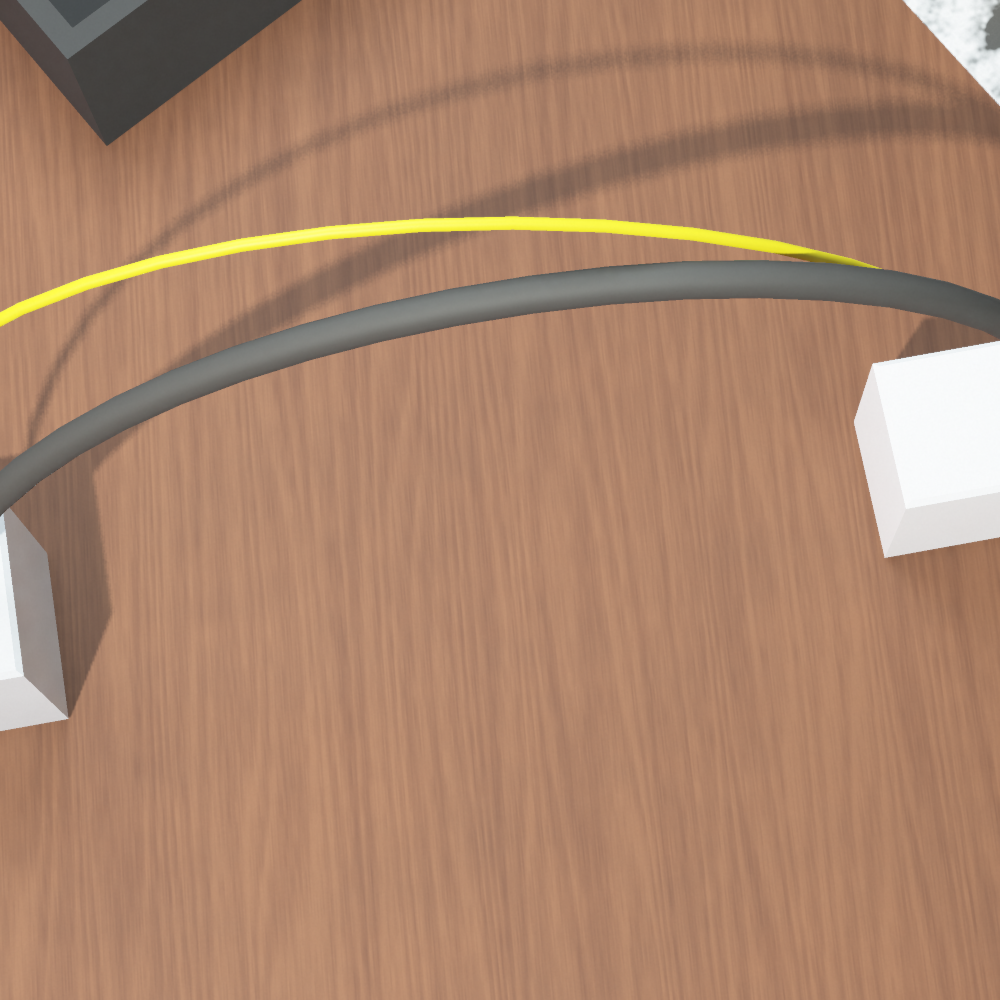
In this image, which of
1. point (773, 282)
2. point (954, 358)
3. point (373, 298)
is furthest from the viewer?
point (373, 298)

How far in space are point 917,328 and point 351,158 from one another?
8.82 inches

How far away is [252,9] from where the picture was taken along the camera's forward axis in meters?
0.96

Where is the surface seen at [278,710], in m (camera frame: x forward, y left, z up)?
(0.902, 0.080, -0.076)

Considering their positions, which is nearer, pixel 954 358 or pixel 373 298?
pixel 954 358

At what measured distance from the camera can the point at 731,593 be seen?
0.91m

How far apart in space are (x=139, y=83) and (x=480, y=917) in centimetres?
33.5

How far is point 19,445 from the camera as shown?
93.4 cm

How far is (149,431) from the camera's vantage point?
0.93 meters

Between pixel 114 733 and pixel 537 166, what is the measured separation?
0.873 feet

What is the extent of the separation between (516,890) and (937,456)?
210mm

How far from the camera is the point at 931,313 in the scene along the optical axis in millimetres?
722

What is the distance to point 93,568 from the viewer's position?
0.92 m

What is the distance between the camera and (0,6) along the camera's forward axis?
952mm

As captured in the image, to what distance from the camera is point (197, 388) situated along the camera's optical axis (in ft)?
2.42

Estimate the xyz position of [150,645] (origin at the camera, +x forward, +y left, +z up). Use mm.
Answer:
(911, 127, -53)

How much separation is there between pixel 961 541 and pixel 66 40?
1.205 ft

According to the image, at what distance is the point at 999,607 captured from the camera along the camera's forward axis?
2.963 ft

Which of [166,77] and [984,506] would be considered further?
[166,77]

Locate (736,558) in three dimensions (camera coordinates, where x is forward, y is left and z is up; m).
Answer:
(0.912, -0.086, -0.021)

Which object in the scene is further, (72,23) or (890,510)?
(72,23)

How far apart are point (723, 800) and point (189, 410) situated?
0.801 ft

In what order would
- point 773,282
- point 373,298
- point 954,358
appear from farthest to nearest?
point 373,298
point 954,358
point 773,282
